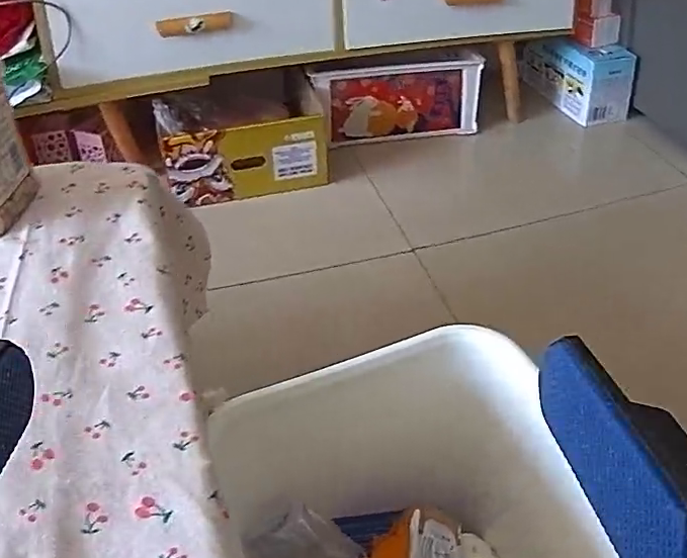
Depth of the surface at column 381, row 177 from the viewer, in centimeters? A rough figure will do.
Approximately 107 centimeters.
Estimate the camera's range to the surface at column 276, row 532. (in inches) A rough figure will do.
Approximately 16 inches.
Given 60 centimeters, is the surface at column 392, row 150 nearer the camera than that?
Nope.
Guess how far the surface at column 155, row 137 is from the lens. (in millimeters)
Approximately 1037 millimeters.
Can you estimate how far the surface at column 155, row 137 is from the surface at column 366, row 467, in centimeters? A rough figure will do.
Approximately 77 centimeters.
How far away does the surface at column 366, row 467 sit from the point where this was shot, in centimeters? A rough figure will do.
Approximately 47 centimeters.
